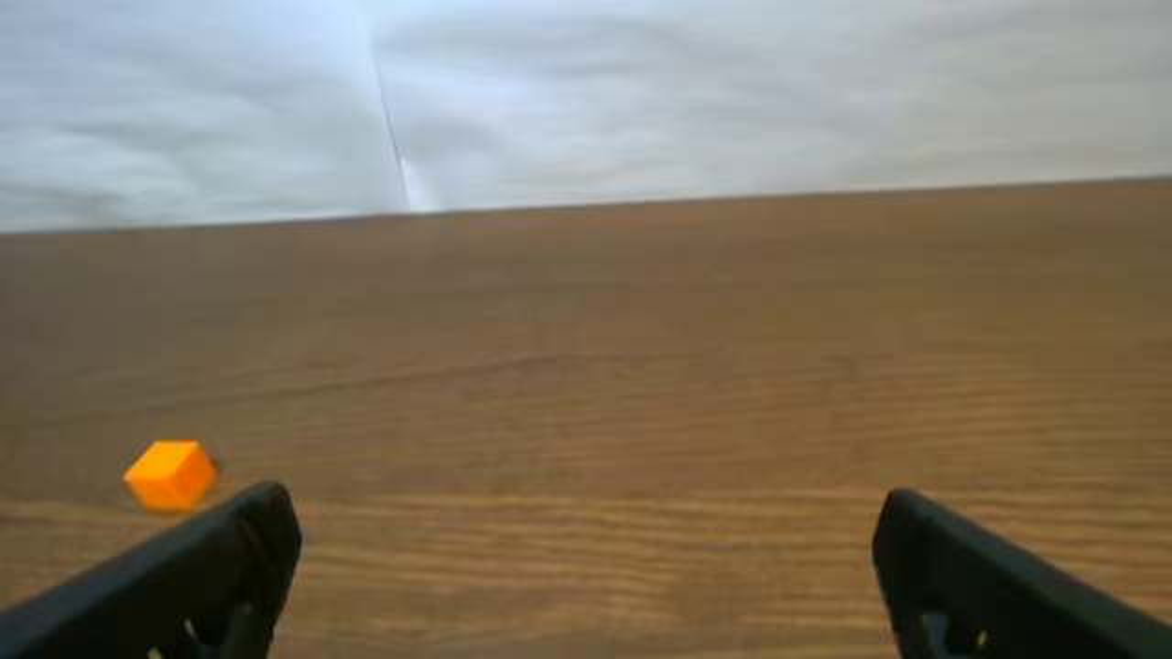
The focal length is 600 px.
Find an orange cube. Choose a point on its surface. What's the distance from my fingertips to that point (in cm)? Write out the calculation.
Where the fingertips would meet: pixel (585, 520), depth ≈ 9.9 cm
Orange cube: pixel (173, 471), depth ≈ 32.3 cm
Ahead = object depth - fingertip depth = 32.3 - 9.9 = 22.4 cm
Right of the fingertips ≈ -22.3 cm
Down from the fingertips ≈ 4.3 cm
Total distance = √(ahead² + right² + down²) = √(22.4² + (-22.3)² + 4.3²) = 31.9 cm
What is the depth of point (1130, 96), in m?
0.550
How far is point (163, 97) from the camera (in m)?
0.595
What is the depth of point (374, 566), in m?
0.290
